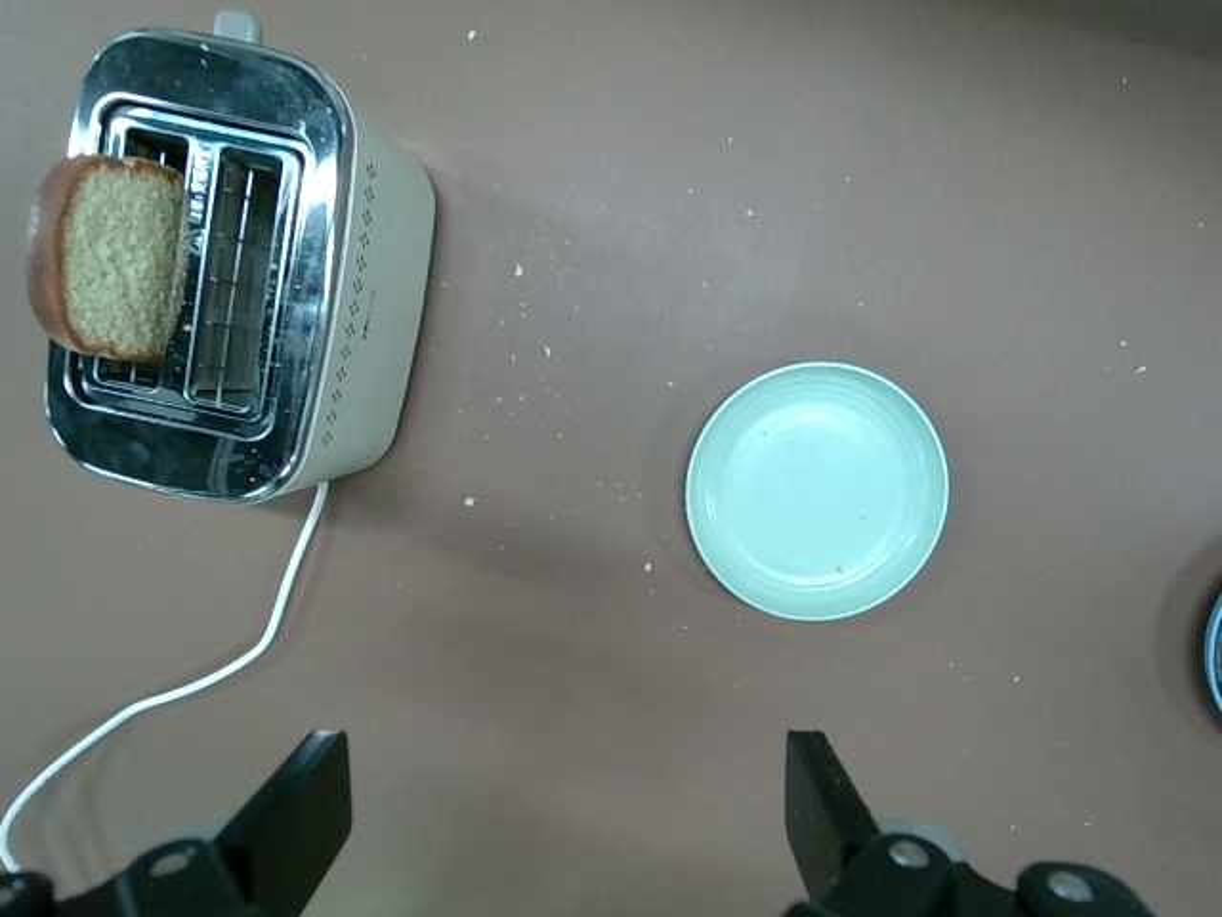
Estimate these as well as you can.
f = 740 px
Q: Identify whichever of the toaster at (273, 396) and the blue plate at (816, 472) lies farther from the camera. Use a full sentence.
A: Of the toaster at (273, 396) and the blue plate at (816, 472), the one with the larger depth is the blue plate.
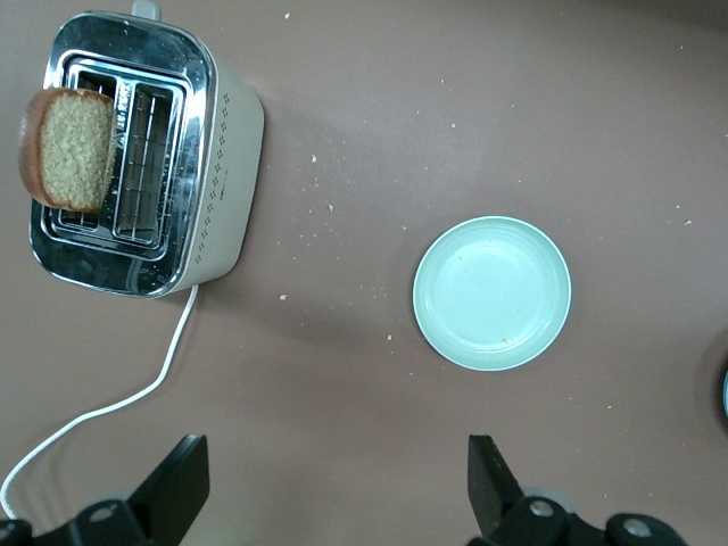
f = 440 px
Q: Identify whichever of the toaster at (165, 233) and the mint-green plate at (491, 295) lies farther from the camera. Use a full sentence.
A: Of the toaster at (165, 233) and the mint-green plate at (491, 295), the one with the larger depth is the mint-green plate.
